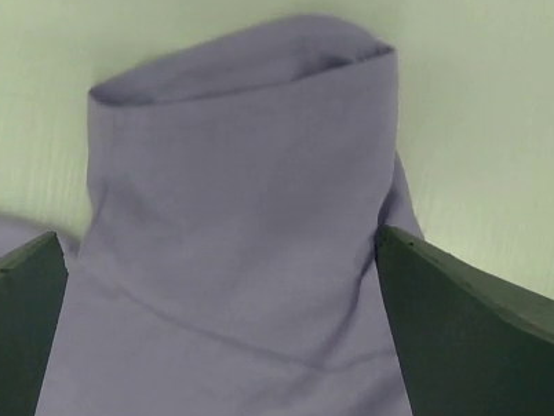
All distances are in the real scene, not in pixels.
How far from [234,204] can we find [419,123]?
0.393 ft

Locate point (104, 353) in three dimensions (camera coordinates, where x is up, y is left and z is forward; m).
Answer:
(-0.090, 0.107, 0.323)

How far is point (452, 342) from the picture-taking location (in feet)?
0.345

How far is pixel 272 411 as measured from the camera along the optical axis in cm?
33.3

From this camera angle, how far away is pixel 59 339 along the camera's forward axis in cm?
32.0

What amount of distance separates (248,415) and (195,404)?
1.32 inches

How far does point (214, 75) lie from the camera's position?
302 mm

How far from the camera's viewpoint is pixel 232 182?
0.299m

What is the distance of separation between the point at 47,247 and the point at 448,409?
0.097m

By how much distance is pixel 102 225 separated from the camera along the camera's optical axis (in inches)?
12.06

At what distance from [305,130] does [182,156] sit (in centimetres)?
7.1

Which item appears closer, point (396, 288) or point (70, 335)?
point (396, 288)

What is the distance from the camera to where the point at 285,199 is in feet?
0.992

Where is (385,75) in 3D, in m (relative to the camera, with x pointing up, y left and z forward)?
(0.075, -0.060, 0.302)

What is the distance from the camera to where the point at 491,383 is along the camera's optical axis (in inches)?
3.59

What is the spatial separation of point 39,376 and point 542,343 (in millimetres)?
106

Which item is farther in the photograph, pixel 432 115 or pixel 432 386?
pixel 432 115

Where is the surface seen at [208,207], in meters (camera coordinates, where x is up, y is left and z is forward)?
(0.000, 0.039, 0.301)

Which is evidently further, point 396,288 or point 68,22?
point 68,22

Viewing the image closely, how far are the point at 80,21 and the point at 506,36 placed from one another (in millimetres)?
252

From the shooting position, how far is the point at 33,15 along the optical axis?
30.0cm
